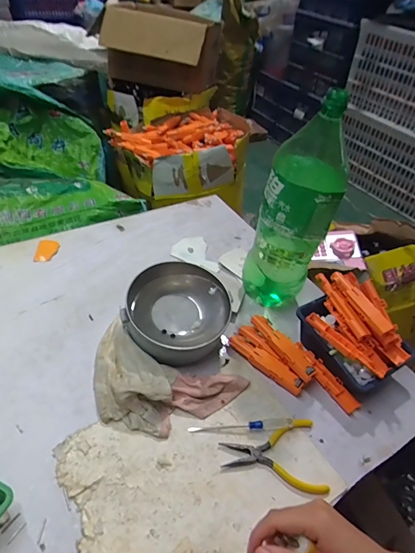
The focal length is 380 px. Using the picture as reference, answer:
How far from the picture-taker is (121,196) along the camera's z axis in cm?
79.4

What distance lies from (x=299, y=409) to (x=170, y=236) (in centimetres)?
38.8

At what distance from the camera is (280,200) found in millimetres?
489

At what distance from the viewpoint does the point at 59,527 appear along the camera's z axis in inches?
14.57

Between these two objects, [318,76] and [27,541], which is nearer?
[27,541]

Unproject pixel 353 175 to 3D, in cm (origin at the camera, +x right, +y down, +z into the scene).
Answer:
(75.9, -52.7, 195.5)

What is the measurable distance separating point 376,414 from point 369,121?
1616 millimetres

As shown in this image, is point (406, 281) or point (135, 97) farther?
point (135, 97)

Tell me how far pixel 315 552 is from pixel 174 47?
1.07 m

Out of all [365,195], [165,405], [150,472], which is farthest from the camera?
[365,195]

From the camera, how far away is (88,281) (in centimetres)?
62.3

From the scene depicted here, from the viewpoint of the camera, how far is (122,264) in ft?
2.18

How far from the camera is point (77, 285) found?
2.004ft

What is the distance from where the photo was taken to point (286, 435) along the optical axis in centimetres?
46.2

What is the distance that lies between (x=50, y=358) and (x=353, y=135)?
183.3cm

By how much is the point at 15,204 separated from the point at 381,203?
172.7 cm

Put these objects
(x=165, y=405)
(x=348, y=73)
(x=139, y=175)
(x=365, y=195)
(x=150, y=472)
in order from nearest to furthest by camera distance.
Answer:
(x=150, y=472) → (x=165, y=405) → (x=139, y=175) → (x=348, y=73) → (x=365, y=195)

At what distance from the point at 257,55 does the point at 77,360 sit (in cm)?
209.0

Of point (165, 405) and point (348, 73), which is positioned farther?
point (348, 73)

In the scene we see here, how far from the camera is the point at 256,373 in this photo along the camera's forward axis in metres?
0.52

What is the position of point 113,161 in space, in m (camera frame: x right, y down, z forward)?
(-0.308, -0.377, 1.231)

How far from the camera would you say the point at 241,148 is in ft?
3.05

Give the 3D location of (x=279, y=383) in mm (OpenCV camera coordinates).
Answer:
(98, 146, 512)
